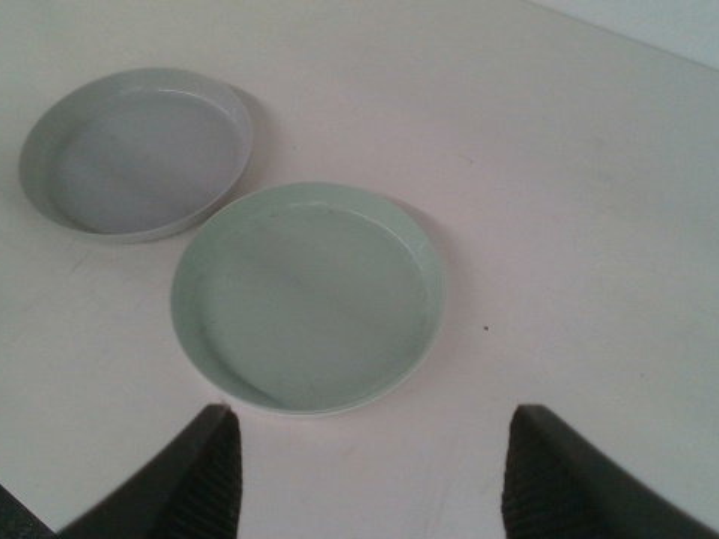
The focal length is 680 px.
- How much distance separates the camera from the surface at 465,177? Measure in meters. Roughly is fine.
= 0.52
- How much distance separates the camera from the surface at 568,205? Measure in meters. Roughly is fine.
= 0.51
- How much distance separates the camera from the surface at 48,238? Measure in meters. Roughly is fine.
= 0.51
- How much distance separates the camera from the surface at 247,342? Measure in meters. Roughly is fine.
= 0.45
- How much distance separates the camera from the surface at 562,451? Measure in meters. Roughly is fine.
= 0.10
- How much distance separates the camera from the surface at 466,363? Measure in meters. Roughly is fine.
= 0.44
